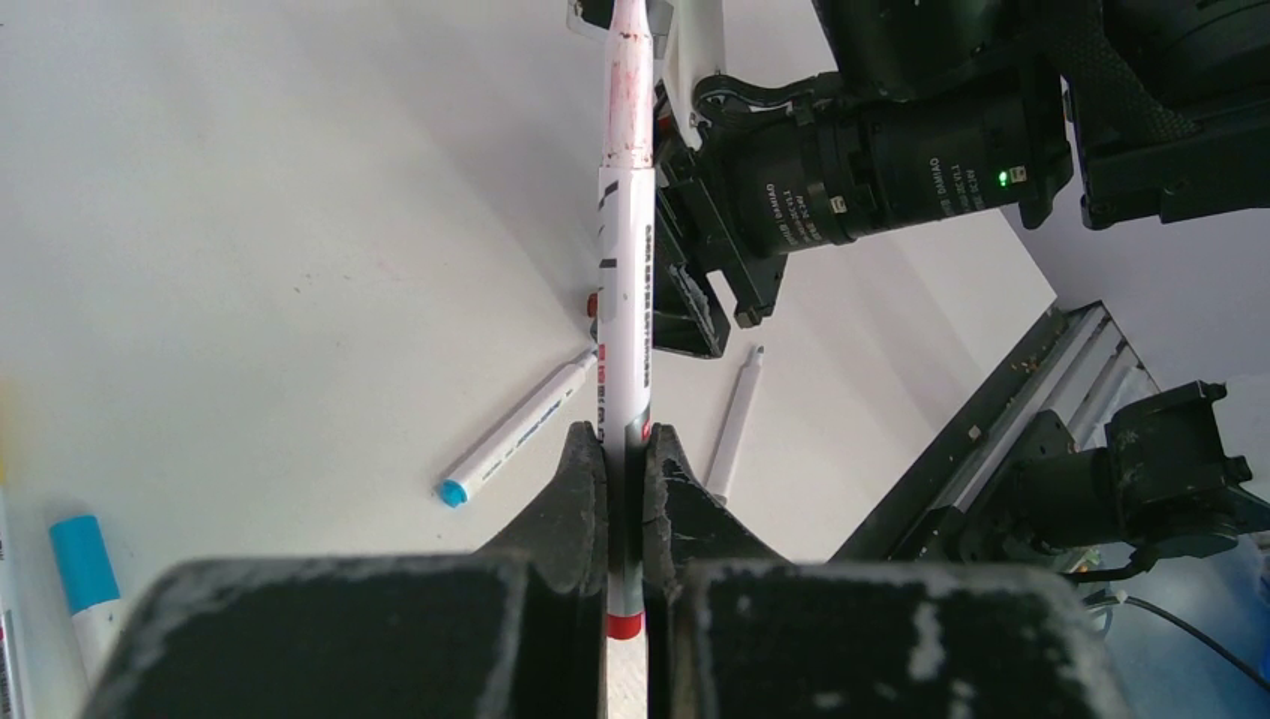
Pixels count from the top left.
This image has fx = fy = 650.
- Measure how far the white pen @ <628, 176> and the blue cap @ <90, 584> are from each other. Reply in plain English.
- Straight line: 0.230 m.
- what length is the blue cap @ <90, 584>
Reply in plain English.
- Estimated 0.030 m.
